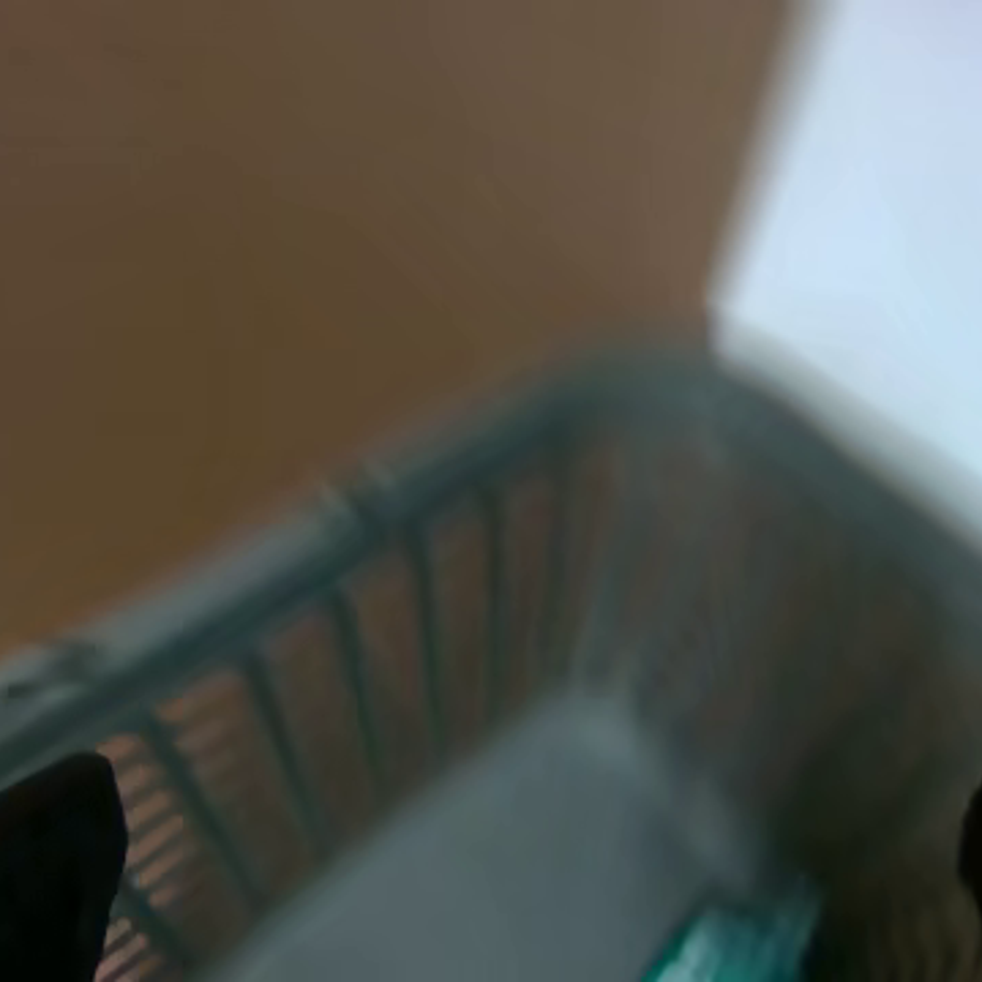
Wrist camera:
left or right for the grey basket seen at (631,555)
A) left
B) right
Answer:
B)
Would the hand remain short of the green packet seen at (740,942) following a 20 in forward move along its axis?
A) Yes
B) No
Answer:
B)
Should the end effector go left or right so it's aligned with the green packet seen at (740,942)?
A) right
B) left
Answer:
A)
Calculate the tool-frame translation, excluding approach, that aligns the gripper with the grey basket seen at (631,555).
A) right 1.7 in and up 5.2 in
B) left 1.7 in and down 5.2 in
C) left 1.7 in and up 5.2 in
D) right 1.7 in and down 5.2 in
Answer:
D)
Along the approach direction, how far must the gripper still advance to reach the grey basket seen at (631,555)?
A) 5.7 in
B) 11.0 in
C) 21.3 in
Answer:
B)
